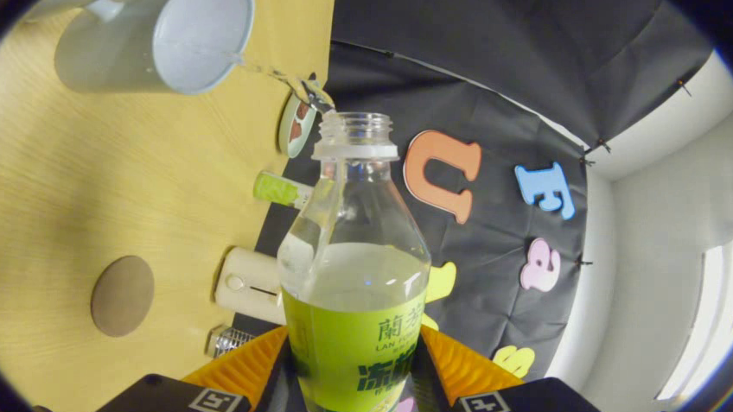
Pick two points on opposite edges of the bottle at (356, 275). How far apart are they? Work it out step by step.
Physical size ≈ 5.6 cm
Edges: (281, 275), (429, 275)
Size in pixels = 429 - 281 = 148 px
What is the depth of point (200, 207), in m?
0.419
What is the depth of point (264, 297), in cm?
62.5
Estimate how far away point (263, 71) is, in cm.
42.3
